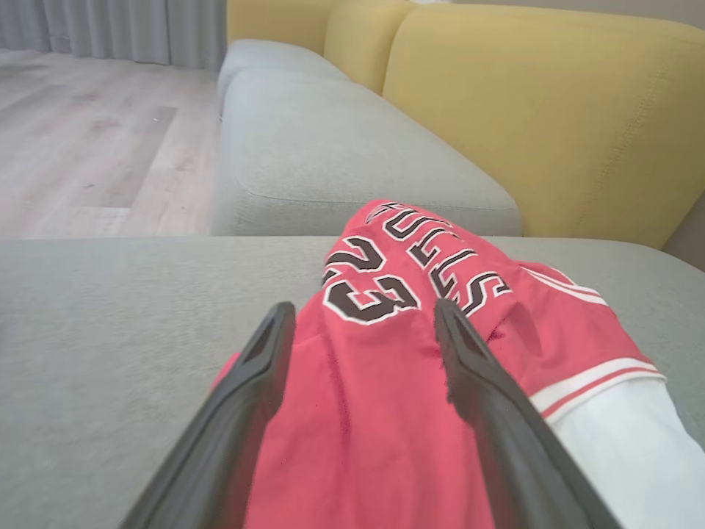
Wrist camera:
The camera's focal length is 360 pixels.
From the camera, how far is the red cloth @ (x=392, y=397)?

roughly 19.0 cm

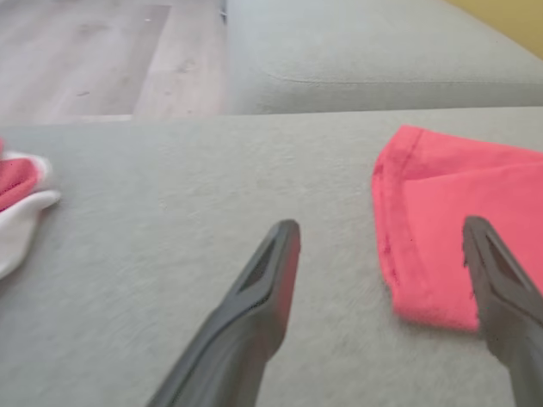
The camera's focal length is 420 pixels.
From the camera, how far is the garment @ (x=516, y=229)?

roughly 23.0 cm

